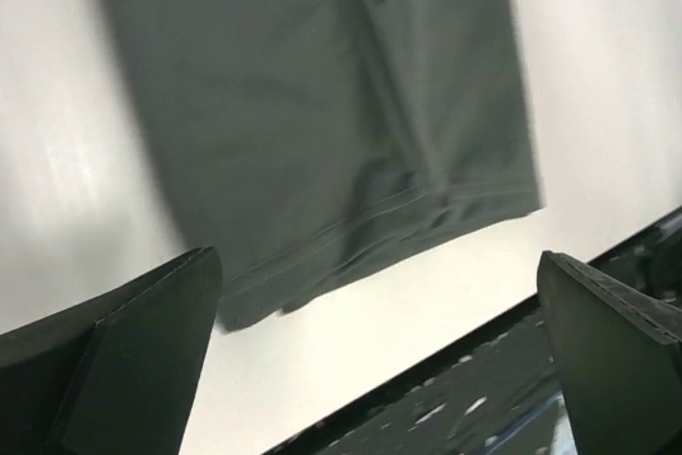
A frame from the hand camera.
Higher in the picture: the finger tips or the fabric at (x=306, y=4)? the fabric at (x=306, y=4)
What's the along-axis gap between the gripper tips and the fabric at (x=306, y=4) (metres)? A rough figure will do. 0.14
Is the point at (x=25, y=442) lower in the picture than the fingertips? yes
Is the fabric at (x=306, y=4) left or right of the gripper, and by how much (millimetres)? left 32
